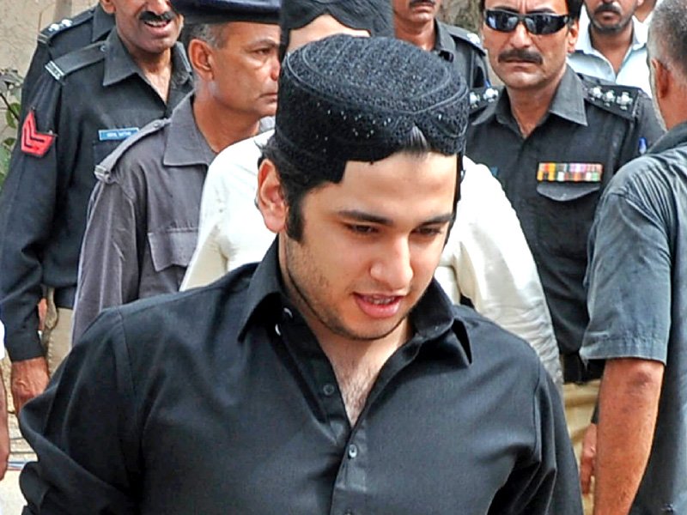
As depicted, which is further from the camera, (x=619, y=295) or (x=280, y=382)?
(x=619, y=295)

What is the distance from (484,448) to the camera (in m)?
1.97

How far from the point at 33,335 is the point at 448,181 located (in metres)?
2.65

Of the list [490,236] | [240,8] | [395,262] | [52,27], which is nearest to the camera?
[395,262]

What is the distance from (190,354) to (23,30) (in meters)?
5.89

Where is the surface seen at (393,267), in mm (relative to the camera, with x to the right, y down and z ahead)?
(64, 13, 1875)

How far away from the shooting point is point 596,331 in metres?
3.14

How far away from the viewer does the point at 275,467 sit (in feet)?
6.23

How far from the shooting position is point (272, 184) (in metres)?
2.01

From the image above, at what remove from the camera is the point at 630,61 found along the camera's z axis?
5.55m

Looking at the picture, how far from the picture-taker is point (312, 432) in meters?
1.92

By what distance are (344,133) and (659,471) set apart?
1.62 meters

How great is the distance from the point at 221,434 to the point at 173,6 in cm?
196

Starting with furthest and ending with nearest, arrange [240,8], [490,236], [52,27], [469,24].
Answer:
[469,24]
[52,27]
[240,8]
[490,236]

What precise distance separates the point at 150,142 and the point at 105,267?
0.36 metres

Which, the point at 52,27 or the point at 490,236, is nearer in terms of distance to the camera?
the point at 490,236

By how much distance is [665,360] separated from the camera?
310 cm

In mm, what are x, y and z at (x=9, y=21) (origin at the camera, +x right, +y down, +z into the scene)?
(-1711, -1210, 7496)

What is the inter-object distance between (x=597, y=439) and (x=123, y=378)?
5.13ft

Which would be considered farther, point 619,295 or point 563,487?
point 619,295

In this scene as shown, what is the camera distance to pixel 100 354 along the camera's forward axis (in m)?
1.98

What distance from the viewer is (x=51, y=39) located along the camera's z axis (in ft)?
17.0

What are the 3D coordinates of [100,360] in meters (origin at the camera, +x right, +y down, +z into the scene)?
(-0.33, 0.14, 1.98)
